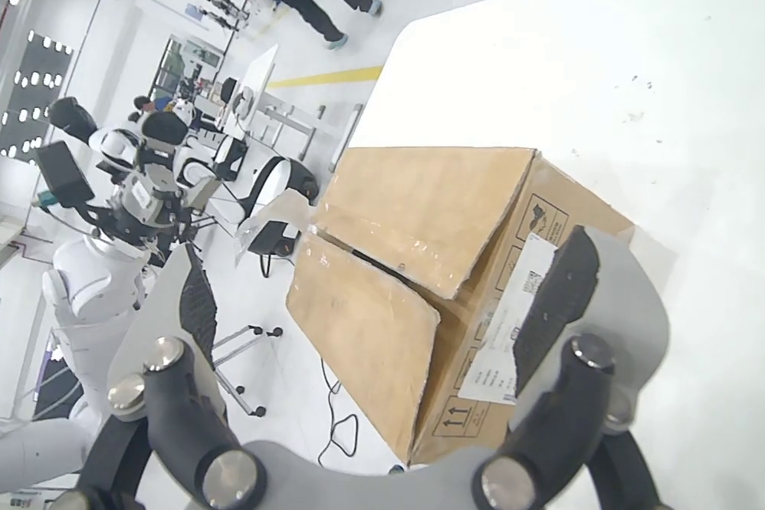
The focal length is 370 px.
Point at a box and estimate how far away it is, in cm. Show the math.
Location: (410, 258)
Edge pixels: (357, 403), (515, 148)
Size in pixels = sqrt((515 - 357)**2 + (403 - 148)**2) = 300 px
Physical size ~ 24.9 cm
Depth = focal length * physical size / size in pixels = 370 * 24.9 / 300 = 30.7 cm
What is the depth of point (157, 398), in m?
0.075
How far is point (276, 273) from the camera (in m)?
2.723
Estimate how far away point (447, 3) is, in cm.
194.3
